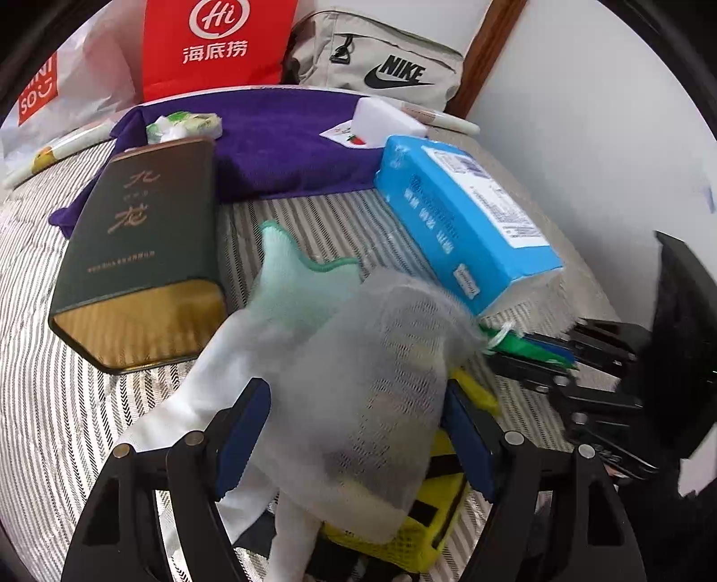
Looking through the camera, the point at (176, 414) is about 101 mm away.
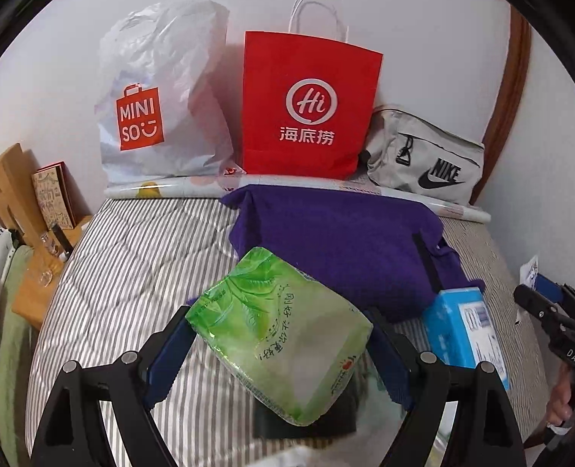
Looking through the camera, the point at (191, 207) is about 359 mm away.
